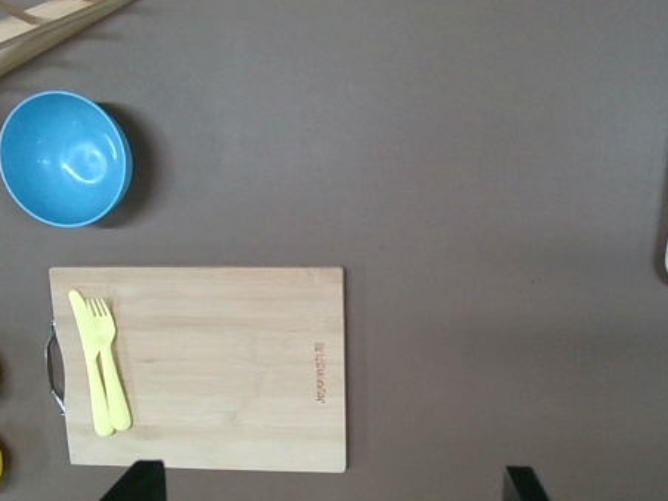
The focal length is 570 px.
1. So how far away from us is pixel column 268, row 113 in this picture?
62.2 cm
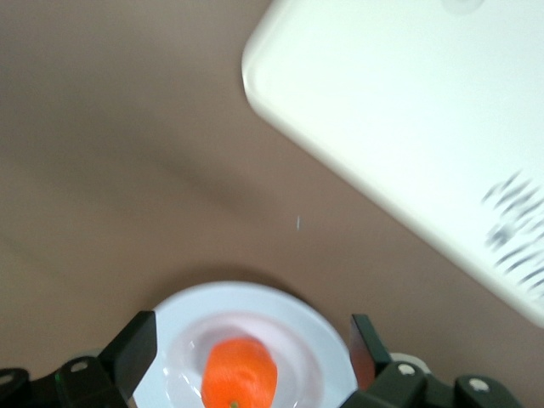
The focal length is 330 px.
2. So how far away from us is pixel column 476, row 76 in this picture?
25.5 cm
